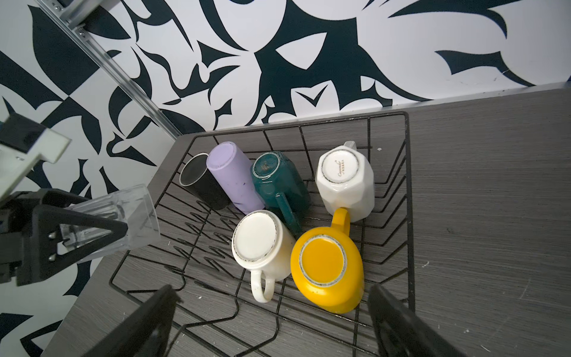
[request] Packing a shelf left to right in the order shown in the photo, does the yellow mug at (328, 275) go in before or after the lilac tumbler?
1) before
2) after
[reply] 2) after
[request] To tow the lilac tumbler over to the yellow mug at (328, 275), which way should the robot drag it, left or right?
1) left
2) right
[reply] 2) right
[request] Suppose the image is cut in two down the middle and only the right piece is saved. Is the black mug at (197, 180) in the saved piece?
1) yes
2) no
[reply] 2) no
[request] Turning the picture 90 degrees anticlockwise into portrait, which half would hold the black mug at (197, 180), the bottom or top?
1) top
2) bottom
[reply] 2) bottom
